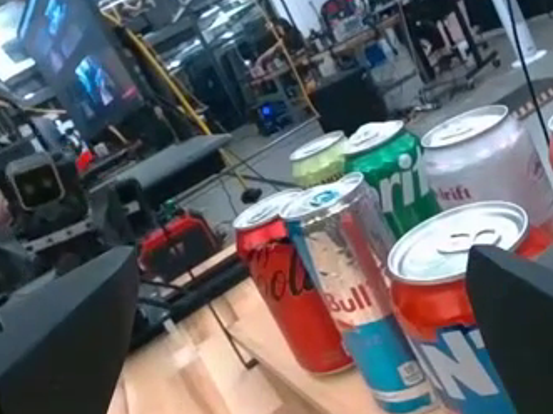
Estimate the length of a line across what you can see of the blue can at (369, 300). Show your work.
Physical size ≈ 14.0 cm
Opposite edges: (318, 185), (420, 412)
Size in pixels = √((420 − 318)² + (412 − 185)²) = 249 px
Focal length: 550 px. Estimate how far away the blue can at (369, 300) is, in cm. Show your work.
Distance from the camera = focal length × physical size / size in pixels = 550 × 14.0 / 249 = 30.9 cm
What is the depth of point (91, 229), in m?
0.556
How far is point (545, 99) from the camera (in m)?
3.163
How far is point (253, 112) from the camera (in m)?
5.079
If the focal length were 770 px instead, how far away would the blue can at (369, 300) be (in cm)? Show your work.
Distance from the camera = focal length × physical size / size in pixels = 770 × 14.0 / 249 = 43.3 cm
